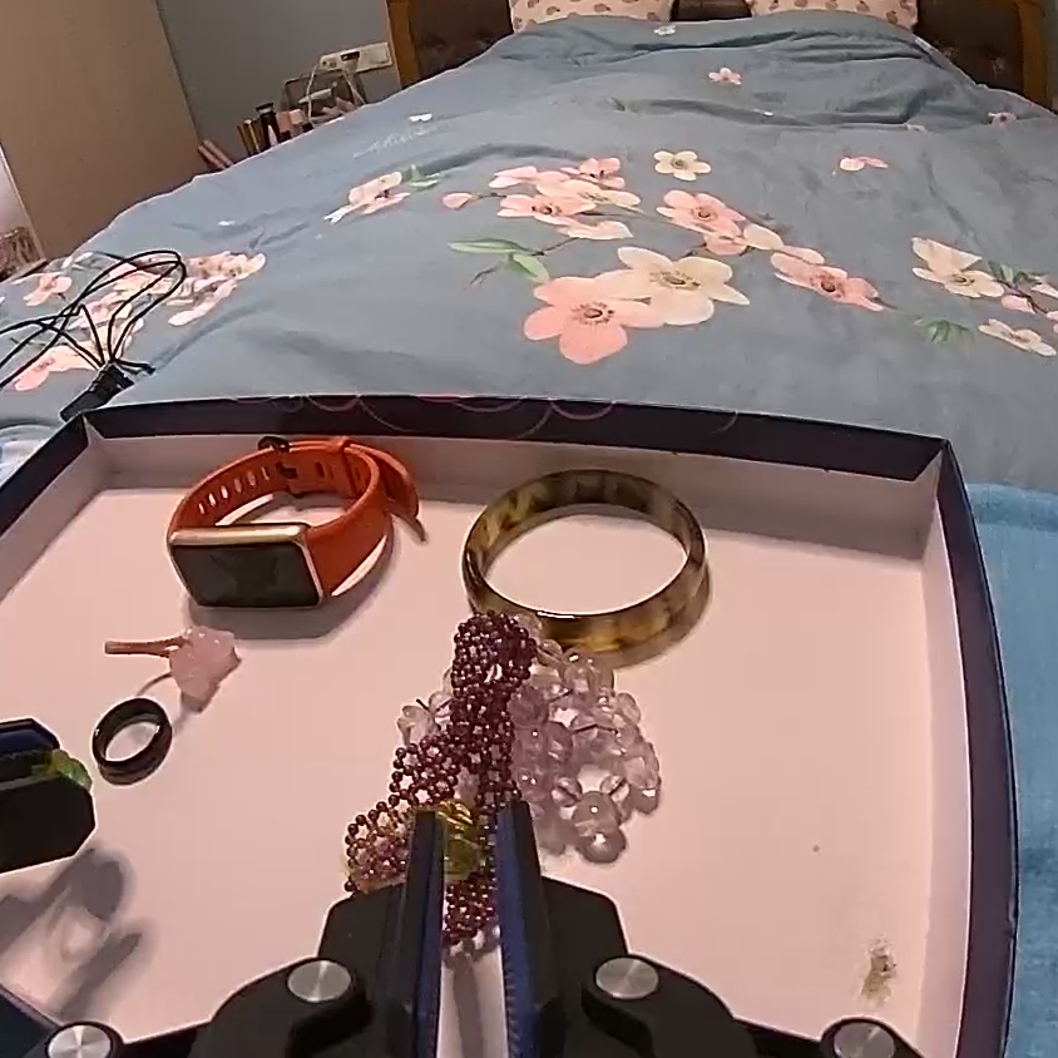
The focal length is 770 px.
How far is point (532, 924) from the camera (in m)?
0.090
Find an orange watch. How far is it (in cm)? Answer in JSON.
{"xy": [233, 565], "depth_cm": 19.9}
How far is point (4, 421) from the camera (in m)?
0.622
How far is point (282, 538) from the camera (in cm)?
19.0
